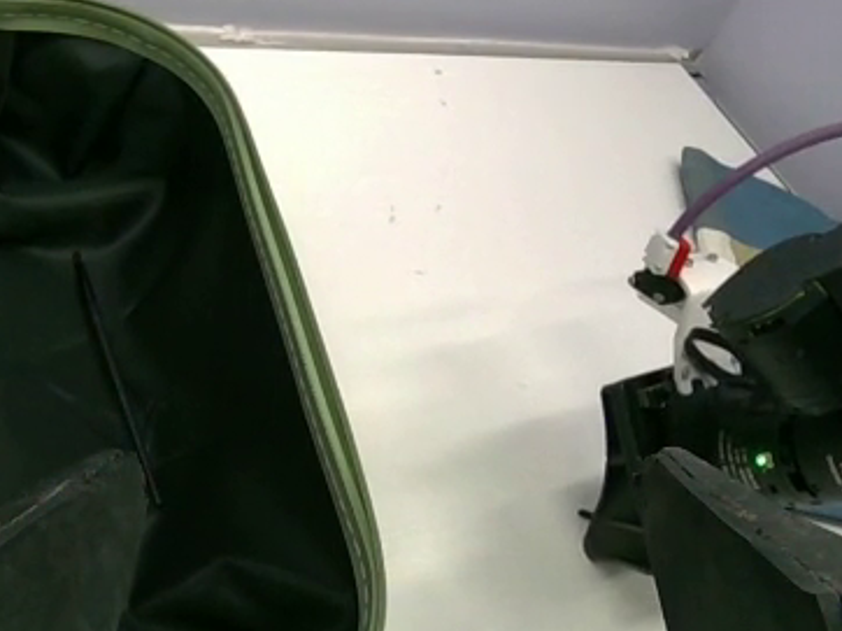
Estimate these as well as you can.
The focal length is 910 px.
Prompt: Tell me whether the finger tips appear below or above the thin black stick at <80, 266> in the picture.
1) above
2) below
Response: 2

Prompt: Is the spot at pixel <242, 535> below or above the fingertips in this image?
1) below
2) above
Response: 1

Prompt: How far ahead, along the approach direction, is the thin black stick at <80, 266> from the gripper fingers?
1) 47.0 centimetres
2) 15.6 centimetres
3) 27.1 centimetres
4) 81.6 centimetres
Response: 3

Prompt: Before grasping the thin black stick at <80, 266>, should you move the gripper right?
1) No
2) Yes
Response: 1

